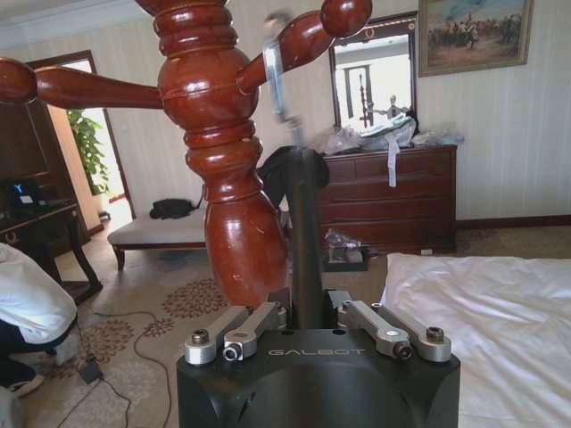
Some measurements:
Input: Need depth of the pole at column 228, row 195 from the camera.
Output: approximately 0.3 metres
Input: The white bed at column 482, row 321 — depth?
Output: approximately 1.1 metres
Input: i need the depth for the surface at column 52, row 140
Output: approximately 4.0 metres
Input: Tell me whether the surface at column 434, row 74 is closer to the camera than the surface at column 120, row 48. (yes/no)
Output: yes
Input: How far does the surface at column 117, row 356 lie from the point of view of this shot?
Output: approximately 2.1 metres
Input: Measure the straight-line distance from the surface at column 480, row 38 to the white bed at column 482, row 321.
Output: approximately 2.6 metres
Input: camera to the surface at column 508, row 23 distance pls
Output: approximately 2.7 metres
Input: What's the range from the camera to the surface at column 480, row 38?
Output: approximately 2.8 metres
